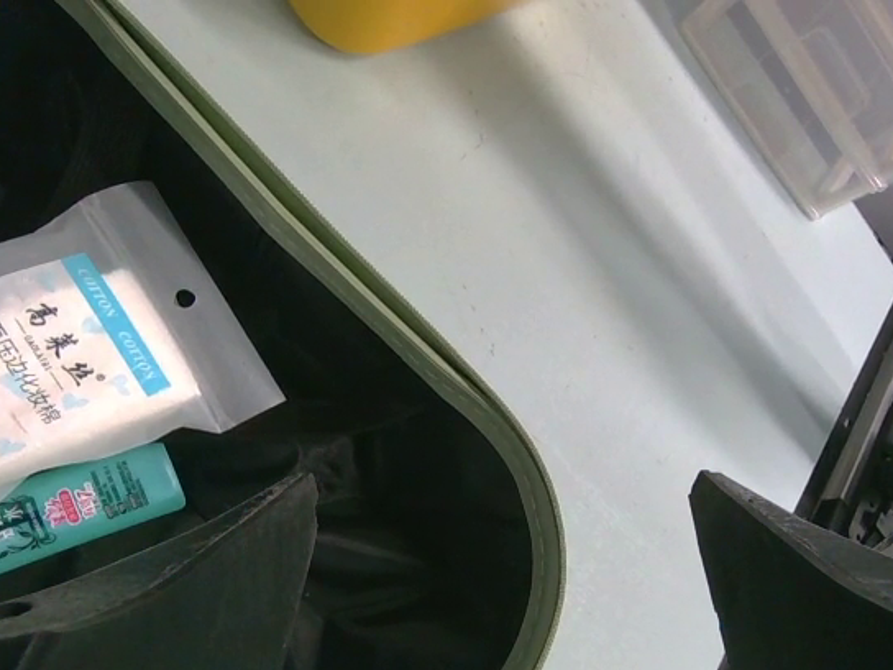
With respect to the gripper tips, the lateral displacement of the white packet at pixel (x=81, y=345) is 6.5 inches left.
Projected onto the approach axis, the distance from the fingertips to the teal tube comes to 2.0 inches.
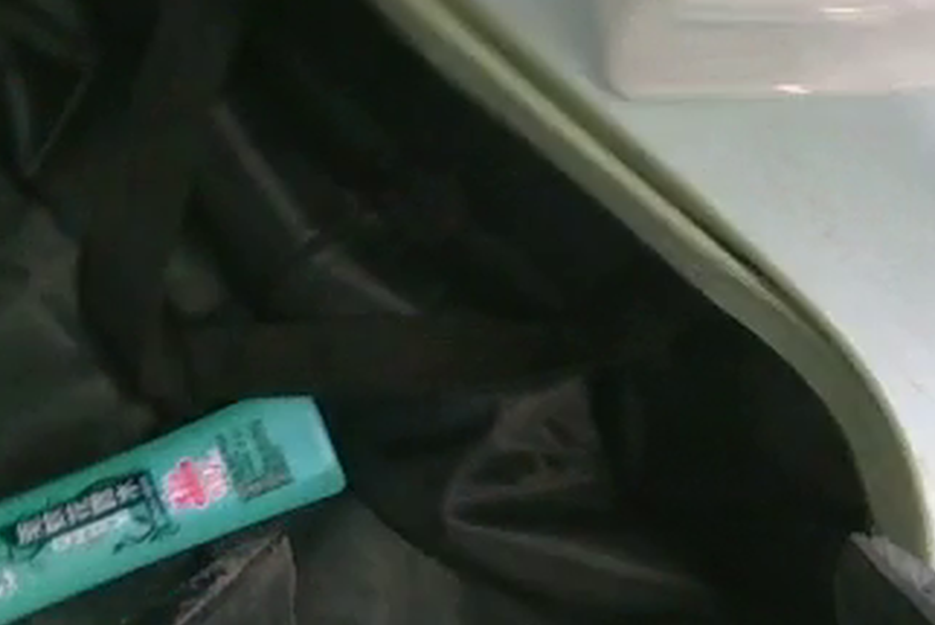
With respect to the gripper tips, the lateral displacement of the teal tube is 5.5 inches left.
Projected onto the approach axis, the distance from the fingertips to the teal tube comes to 3.8 inches.
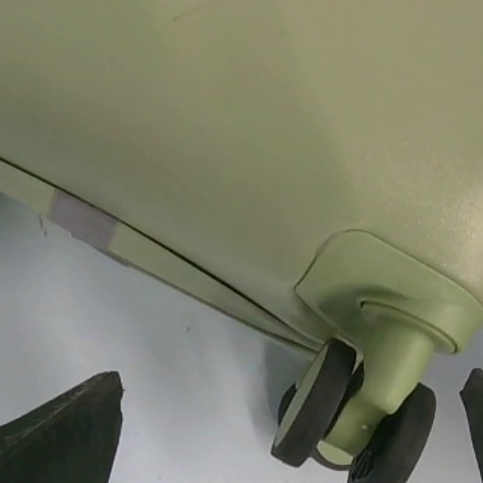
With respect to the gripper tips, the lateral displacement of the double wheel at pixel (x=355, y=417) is 1.0 inches right.
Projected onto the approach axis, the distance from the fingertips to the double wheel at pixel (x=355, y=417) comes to 1.3 inches.
